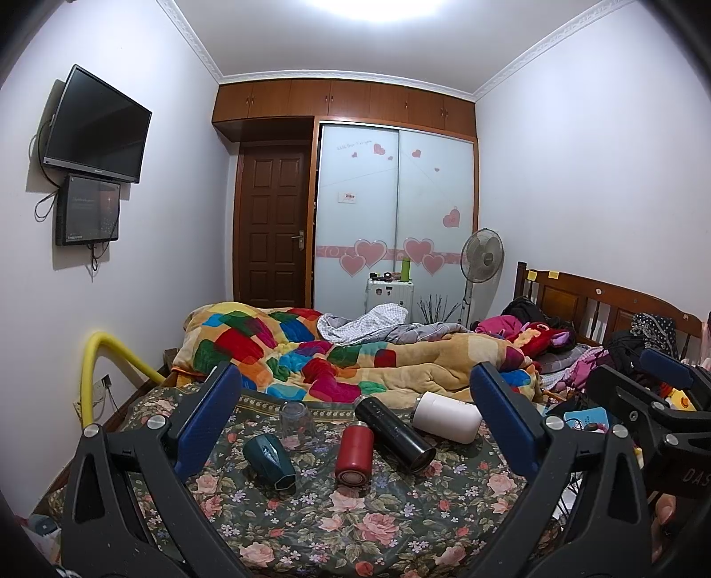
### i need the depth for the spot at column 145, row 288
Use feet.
4.4

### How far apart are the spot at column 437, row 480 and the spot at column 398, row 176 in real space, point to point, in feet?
7.6

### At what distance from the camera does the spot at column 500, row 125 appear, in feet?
5.9

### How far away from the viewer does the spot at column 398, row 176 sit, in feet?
7.4

